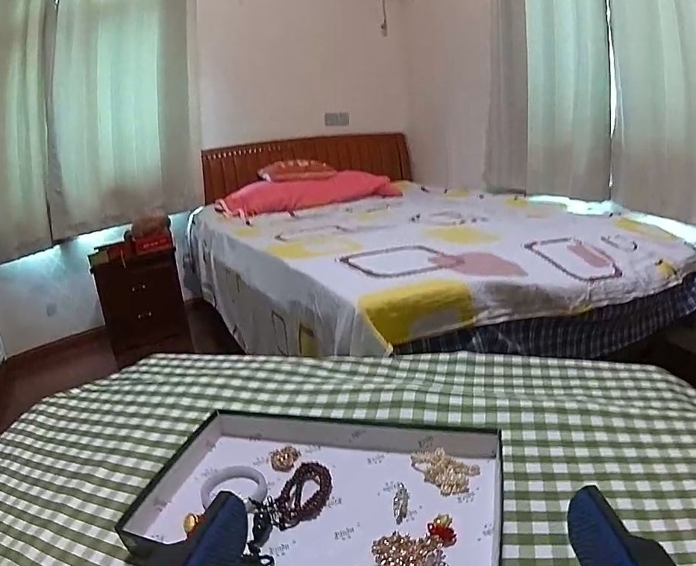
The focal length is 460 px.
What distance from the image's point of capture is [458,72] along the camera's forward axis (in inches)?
98.46

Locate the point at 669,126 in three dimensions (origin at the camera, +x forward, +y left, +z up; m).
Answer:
(1.328, -1.144, 0.656)

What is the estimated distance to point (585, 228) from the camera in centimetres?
138.7

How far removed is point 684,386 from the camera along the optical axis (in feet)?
1.813

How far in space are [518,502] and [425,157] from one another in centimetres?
282.2

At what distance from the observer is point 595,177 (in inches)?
67.50

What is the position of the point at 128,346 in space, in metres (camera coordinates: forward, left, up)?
(2.213, 1.168, -0.284)

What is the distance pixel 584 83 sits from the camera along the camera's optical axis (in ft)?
5.348

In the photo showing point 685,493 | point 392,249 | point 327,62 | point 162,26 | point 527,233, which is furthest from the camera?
point 327,62

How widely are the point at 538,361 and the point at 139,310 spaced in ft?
6.817

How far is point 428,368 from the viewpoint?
662 mm

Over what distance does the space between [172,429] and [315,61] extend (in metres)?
2.746

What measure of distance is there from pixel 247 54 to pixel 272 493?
2.752 metres

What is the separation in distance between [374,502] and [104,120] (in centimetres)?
254.9

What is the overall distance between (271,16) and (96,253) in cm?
175.4

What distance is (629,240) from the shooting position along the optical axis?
1.259m

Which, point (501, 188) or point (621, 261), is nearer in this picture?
point (621, 261)

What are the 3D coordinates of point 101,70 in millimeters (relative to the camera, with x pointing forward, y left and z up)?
(2099, 1391, 1252)

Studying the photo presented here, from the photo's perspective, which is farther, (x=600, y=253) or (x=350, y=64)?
(x=350, y=64)

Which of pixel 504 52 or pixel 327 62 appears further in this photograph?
pixel 327 62

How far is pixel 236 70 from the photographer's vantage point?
2.543m

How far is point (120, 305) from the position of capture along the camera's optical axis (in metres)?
2.153

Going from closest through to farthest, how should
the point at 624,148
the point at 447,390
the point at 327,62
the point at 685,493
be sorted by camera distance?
the point at 685,493, the point at 447,390, the point at 624,148, the point at 327,62
